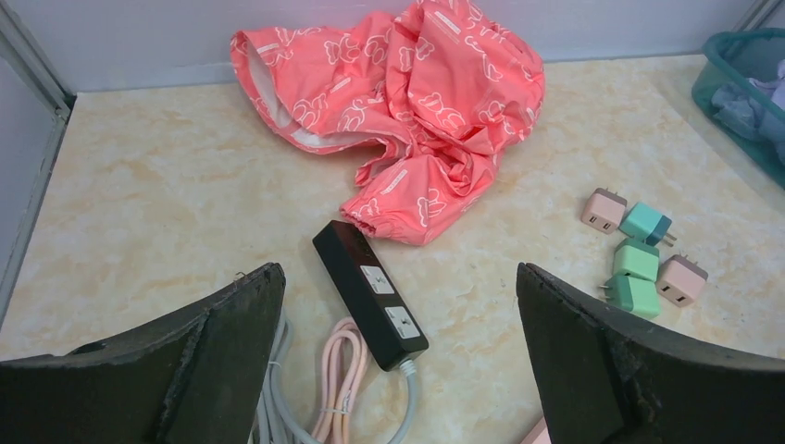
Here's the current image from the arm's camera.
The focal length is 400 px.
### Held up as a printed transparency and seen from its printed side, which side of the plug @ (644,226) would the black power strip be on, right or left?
left

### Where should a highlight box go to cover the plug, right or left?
right

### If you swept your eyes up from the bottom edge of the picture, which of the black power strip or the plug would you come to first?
the black power strip

